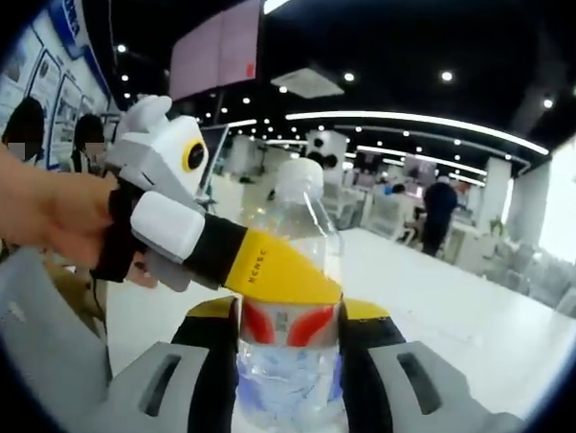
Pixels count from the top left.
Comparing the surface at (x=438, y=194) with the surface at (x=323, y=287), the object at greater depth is the surface at (x=438, y=194).
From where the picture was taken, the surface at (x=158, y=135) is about eleven centimetres away.
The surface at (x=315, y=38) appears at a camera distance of one hundred ninety-eight centimetres.
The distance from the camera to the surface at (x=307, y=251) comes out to ten centimetres.
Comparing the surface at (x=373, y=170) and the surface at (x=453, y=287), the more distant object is the surface at (x=373, y=170).
